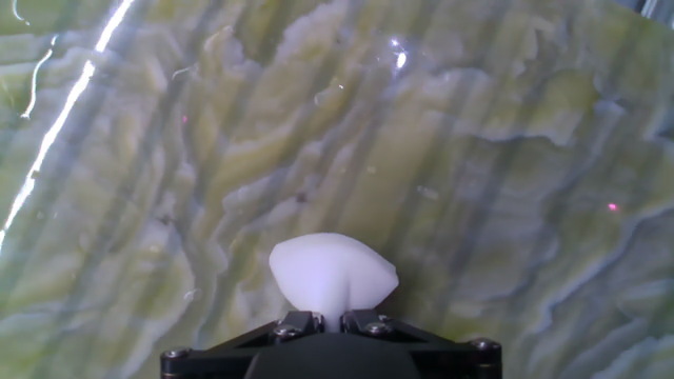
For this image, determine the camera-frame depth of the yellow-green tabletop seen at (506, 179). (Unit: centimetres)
28.5 centimetres.

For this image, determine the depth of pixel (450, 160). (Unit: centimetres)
28.5 centimetres.

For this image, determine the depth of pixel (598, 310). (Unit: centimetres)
27.9 centimetres.

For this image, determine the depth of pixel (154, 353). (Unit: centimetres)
27.9 centimetres.

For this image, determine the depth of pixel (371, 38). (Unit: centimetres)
29.1 centimetres.

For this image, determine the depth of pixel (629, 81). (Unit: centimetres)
28.9 centimetres.

